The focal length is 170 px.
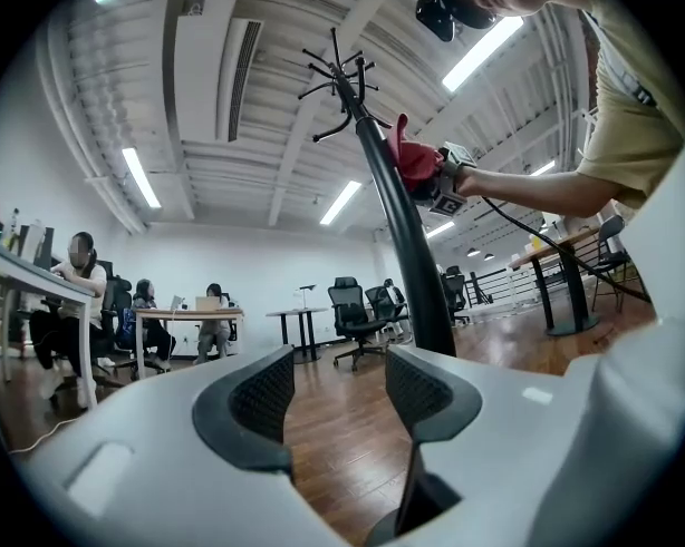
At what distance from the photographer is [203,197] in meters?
2.519

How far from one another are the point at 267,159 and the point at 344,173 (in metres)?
1.311

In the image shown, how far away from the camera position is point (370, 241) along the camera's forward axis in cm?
484.8

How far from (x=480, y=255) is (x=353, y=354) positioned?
7565 millimetres

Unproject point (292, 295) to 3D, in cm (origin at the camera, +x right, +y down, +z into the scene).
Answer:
(-100.8, 45.8, 333.5)

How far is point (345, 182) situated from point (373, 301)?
2.244m

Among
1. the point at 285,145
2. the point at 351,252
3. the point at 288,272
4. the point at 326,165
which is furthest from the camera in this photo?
the point at 351,252

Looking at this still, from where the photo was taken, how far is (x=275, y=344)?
2940 millimetres

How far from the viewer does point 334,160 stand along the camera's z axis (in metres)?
2.409

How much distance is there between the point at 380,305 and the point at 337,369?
1298 mm

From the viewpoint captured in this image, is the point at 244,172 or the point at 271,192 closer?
the point at 244,172

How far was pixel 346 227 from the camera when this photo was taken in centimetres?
396.2

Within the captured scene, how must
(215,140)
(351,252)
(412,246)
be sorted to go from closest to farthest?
1. (412,246)
2. (215,140)
3. (351,252)

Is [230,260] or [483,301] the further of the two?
[483,301]

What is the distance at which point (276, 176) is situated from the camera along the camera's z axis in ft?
8.234

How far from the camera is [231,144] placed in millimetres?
1728

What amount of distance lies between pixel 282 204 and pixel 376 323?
2960 millimetres

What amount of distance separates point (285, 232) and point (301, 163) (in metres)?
1.623

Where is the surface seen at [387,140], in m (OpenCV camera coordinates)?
(0.086, -0.250, 0.260)

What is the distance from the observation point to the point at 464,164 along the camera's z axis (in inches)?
9.84

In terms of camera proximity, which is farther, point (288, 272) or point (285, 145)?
point (288, 272)

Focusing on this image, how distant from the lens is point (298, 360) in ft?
7.535

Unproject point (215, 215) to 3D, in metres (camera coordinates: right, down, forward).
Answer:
(-2.622, -1.185, 2.883)
